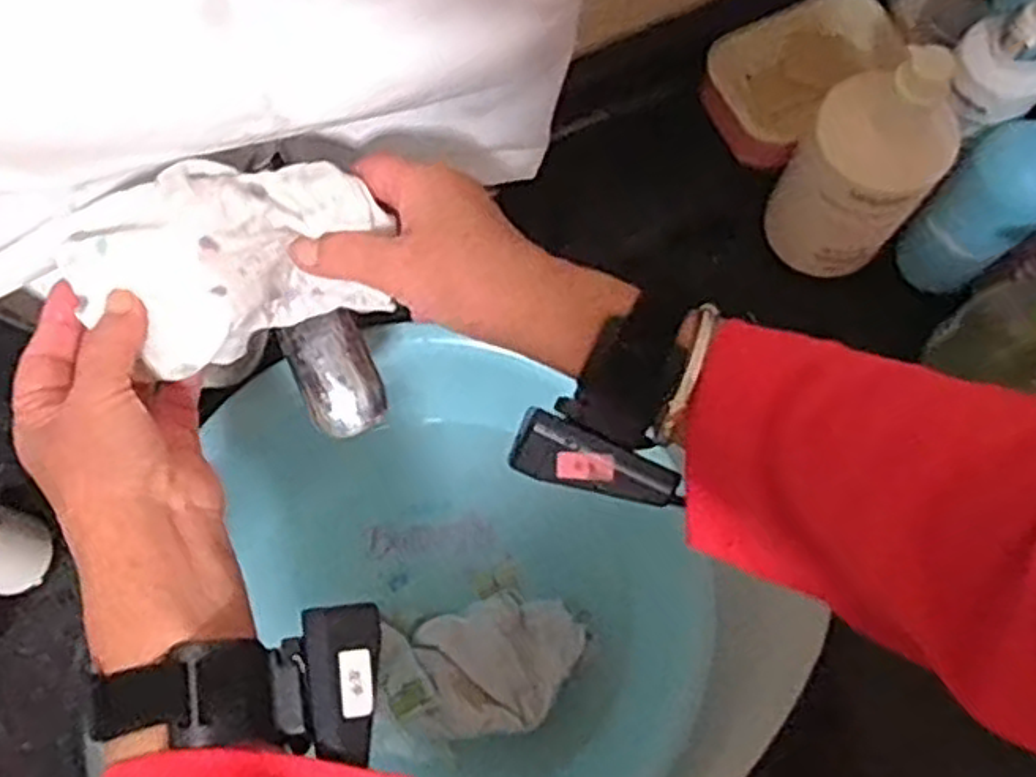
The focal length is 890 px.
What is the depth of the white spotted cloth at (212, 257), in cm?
40.2
